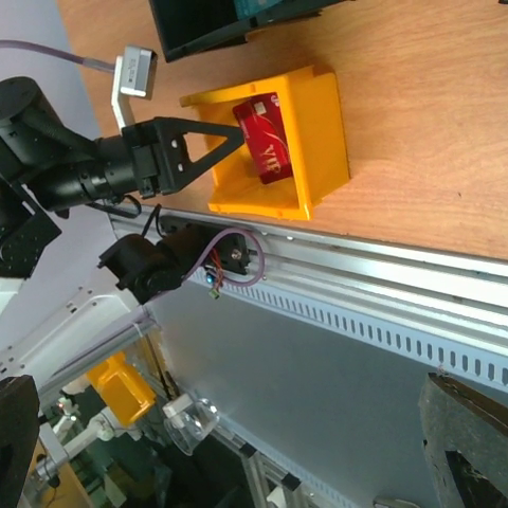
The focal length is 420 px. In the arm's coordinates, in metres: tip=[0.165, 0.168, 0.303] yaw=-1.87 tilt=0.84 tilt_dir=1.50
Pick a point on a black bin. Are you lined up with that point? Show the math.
Black bin: at (192, 26)
Spot straight below the gripper: right of the picture
Offset right in the picture ≈ -0.307 m
Offset up in the picture ≈ 0.028 m
Picture right, in the arm's axes = (cos(yaw), sin(yaw)) = (cos(-1.87), sin(-1.87)) = (-0.295, -0.956)
Picture up, in the arm's axes = (-sin(yaw), cos(yaw)) = (0.956, -0.295)
Move = offset right * picture right + offset up * picture up = -0.307 * (-0.295, -0.956) + 0.028 * (0.956, -0.295) = (0.117, 0.285) m
New position = tip + move = (0.165, 0.168) + (0.117, 0.285) = (0.282, 0.453) m
Distance to move = sqrt(0.117^2 + 0.285^2) = 0.308 m
Lined up (within 0.02 m)? 0.308 >= 0.02, so no
